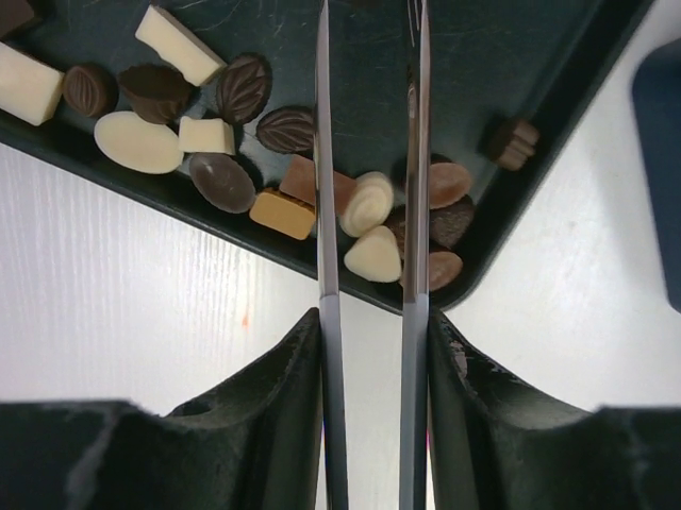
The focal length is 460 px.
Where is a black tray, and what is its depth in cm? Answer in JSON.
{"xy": [526, 53], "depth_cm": 24.6}
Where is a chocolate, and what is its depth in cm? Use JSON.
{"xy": [244, 84], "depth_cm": 21.8}
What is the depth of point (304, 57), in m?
0.231
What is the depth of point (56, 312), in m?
0.258
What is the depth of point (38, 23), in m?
0.208
